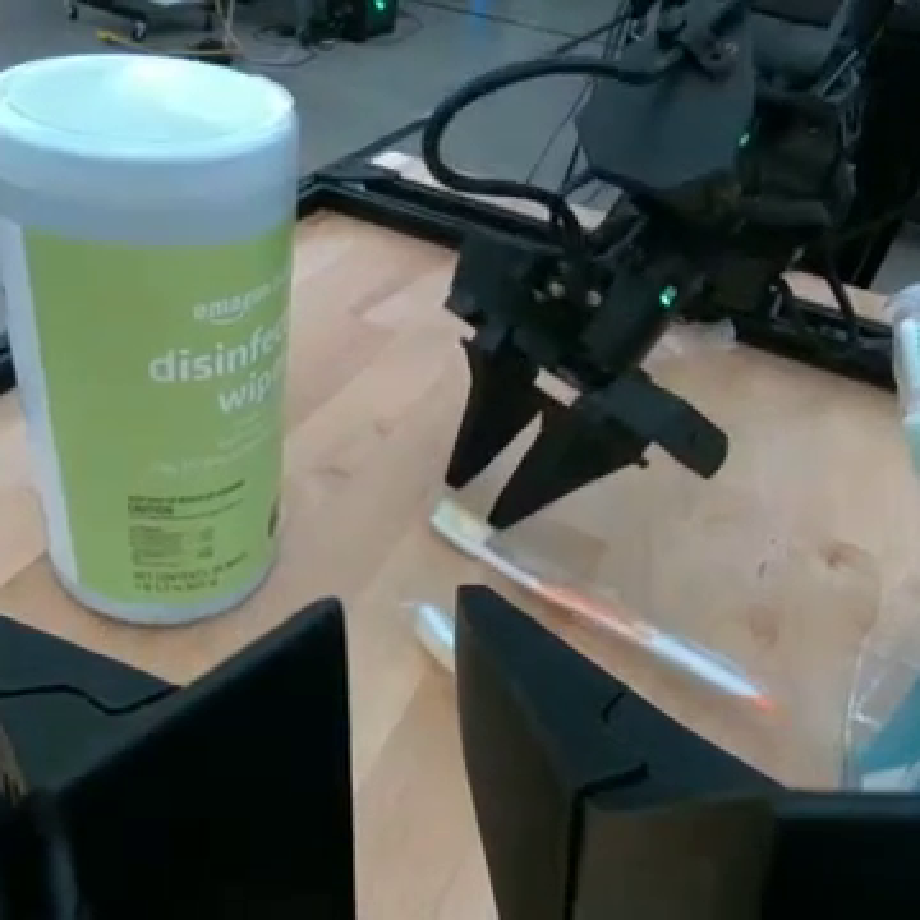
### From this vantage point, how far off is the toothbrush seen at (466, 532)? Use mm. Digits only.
450

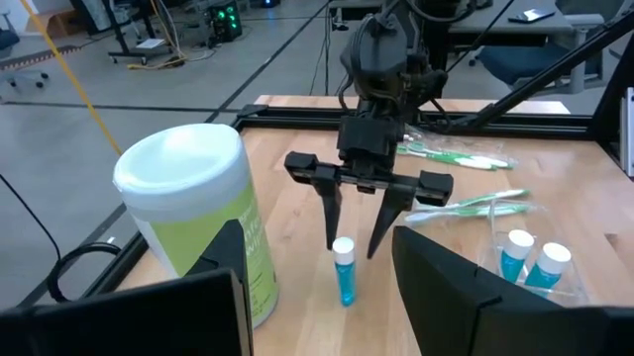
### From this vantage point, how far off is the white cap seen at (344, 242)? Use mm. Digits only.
335

